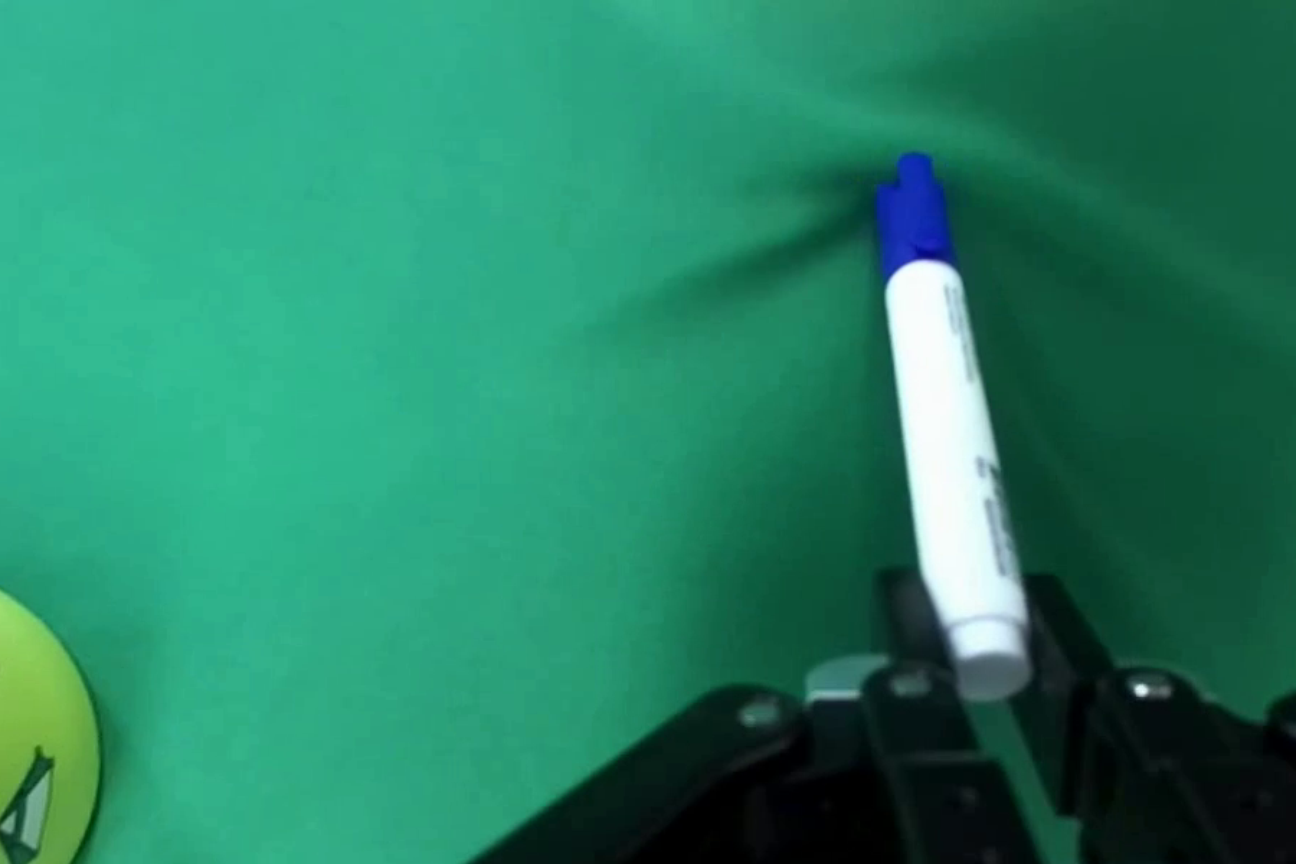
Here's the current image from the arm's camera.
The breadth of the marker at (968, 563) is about 1.5 centimetres.
